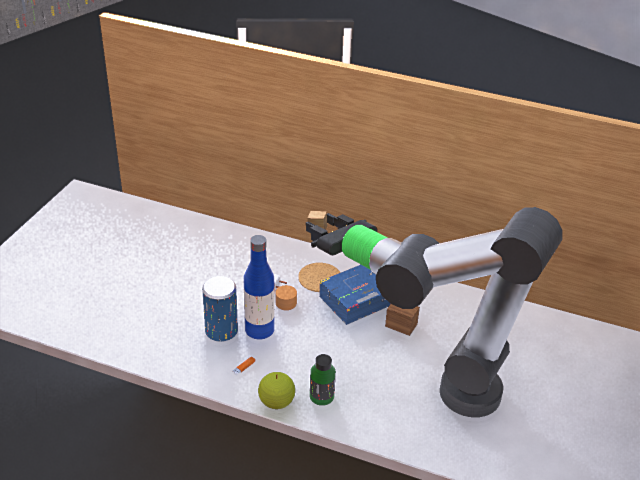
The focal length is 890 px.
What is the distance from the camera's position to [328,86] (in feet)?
6.65

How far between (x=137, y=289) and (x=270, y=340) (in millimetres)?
323

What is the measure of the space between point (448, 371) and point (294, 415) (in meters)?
0.29

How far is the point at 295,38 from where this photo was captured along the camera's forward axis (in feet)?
10.55

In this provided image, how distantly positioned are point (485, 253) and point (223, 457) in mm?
1544

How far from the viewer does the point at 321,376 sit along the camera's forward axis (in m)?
1.61

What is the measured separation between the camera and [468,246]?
142.9cm

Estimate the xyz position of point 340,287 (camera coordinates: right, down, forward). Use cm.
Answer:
(4.3, 9.9, 184.9)

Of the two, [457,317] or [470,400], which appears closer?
[470,400]

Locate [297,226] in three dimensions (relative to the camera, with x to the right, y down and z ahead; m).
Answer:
(-0.058, -0.035, 2.307)

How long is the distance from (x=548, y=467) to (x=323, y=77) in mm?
975

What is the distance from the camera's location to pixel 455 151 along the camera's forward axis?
6.564 ft

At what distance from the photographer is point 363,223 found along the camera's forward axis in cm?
161.5

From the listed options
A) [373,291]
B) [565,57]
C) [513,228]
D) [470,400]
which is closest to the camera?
[513,228]

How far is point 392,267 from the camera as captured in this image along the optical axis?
1.43m

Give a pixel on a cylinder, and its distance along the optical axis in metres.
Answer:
(286, 297), 1.841 metres

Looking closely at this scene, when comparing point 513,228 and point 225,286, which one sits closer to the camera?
point 513,228

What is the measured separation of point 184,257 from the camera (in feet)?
6.50
